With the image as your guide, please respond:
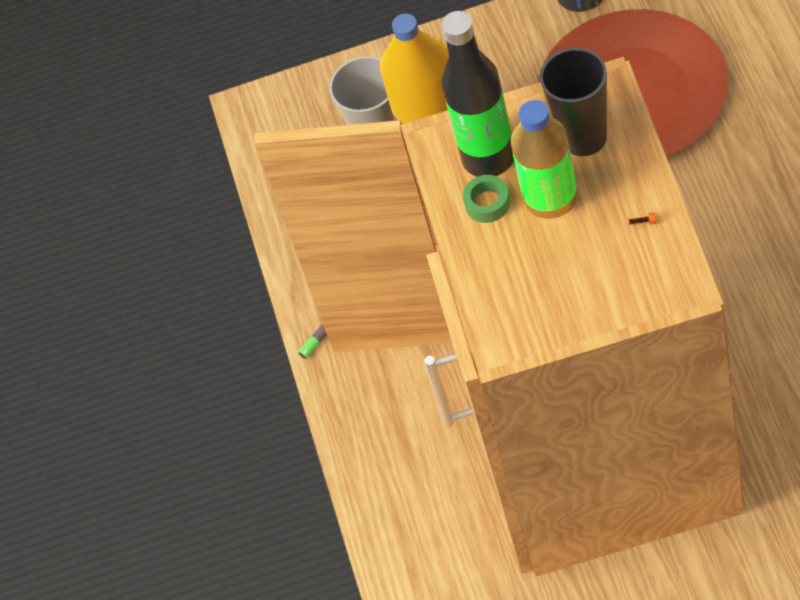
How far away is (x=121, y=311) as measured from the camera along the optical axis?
13.778 ft

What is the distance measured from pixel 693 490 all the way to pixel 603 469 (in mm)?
149

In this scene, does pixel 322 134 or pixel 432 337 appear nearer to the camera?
pixel 322 134

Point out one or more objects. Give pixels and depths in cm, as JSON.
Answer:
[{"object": "cup", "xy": [578, 97], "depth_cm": 253.9}]

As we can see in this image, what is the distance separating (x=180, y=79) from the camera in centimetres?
445.5

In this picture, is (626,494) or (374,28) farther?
(374,28)

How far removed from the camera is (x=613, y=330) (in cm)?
242.7

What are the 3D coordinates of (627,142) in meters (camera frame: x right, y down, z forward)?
(0.244, -0.169, 2.547)

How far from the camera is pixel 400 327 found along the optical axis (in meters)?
2.963

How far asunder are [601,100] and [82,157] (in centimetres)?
208.6

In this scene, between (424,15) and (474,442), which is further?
(424,15)

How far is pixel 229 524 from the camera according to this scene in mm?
3937

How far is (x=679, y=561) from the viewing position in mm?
2787

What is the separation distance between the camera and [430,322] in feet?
9.683

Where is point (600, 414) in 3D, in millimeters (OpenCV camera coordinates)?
(214, 122, 2531)

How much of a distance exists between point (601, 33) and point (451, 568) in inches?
31.53

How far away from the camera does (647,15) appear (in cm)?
319.7

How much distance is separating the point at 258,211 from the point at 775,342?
2.339ft
